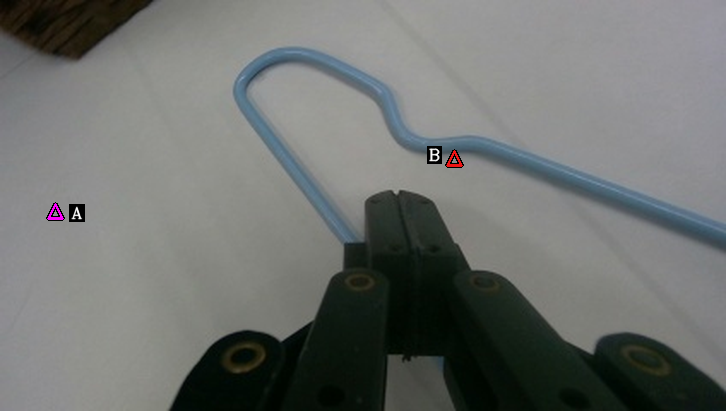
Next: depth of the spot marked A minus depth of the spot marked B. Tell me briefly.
by 1.0in
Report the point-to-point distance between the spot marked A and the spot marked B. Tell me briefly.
Best guess: 5.9in.
